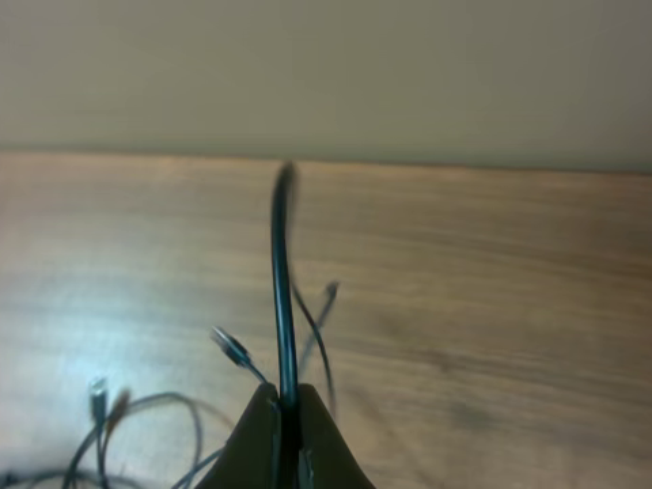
- viewer distance to the spot at pixel (45, 227) (centimetres): 53.8
- the spot at pixel (507, 462)/the spot at pixel (135, 241) farther from lens: spot at pixel (135, 241)
- the spot at pixel (515, 322) distance to camera (centimetres): 42.9
- true distance the spot at pixel (507, 462) to the spot at pixel (515, 322) (centimetres): 12.3
